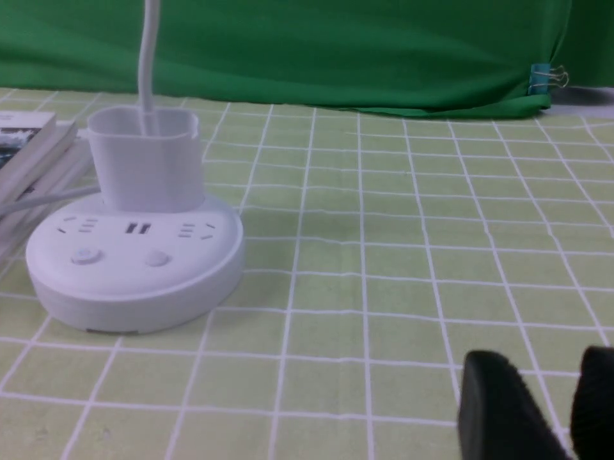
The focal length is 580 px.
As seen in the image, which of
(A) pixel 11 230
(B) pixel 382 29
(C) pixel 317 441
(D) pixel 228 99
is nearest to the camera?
(C) pixel 317 441

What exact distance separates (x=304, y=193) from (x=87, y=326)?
21.0 centimetres

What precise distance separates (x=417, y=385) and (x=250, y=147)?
31.4 centimetres

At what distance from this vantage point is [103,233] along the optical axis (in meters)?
0.377

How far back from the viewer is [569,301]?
14.78 inches

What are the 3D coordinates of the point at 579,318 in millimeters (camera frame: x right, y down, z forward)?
(173, 56, 362)

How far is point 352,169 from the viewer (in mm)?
525

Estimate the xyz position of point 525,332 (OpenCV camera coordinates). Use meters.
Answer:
(0.134, 0.063, 0.350)

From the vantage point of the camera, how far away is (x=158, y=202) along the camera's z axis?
0.397 meters

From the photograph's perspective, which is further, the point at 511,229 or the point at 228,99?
the point at 228,99

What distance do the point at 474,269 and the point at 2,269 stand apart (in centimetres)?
31.9

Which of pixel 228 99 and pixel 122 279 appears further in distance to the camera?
pixel 228 99

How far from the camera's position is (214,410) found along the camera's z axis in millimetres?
300

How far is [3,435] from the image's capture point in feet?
0.942

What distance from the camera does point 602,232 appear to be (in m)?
0.445

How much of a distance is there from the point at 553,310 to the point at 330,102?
361 mm

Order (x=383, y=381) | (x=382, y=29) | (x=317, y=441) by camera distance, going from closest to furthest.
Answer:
(x=317, y=441) → (x=383, y=381) → (x=382, y=29)

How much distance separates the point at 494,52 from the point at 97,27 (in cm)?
42.2

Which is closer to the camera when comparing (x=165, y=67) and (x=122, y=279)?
(x=122, y=279)

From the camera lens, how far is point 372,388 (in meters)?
0.313

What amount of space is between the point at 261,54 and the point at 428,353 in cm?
41.4

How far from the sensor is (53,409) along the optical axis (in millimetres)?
301

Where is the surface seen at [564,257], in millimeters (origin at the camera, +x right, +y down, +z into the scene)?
(187, 20, 416)
